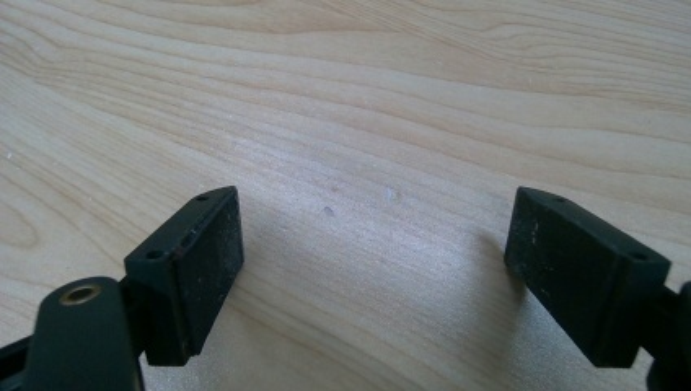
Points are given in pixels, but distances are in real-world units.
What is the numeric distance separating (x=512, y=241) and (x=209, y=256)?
0.248 ft

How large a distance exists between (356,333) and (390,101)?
0.08m

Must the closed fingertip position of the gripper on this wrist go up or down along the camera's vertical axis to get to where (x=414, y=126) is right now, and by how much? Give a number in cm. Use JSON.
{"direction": "up", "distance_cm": 3.1}

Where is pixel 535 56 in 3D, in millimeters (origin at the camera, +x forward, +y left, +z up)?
(140, -76, 55)

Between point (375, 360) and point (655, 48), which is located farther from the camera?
point (655, 48)

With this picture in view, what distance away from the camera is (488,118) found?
12.6 cm

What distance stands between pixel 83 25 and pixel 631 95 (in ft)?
0.73

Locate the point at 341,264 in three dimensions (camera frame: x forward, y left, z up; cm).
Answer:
(10.2, 0.1, -2.0)

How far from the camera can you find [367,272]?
10.1cm

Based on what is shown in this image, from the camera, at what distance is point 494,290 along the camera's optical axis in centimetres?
9.8

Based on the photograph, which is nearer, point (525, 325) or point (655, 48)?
point (525, 325)

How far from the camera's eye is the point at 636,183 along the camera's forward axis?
114mm

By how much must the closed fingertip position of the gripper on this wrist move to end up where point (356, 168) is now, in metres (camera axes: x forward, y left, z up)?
(0.004, 0.005, 0.015)

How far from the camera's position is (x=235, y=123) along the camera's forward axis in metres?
0.13

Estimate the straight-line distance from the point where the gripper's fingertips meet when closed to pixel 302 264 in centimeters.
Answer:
2.7

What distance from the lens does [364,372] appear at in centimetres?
8.9

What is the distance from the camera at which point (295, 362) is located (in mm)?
90

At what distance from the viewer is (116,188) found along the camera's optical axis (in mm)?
114

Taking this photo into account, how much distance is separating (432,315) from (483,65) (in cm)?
9.8

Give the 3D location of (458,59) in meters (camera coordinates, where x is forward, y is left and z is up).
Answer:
(0.140, -0.045, 0.054)

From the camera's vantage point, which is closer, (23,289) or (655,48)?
(23,289)

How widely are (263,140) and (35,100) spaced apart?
9.0 centimetres

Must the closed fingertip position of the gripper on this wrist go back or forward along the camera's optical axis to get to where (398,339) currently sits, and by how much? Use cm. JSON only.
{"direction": "back", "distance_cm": 2.0}

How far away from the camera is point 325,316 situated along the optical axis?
0.10m

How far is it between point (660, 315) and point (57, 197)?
0.15 meters
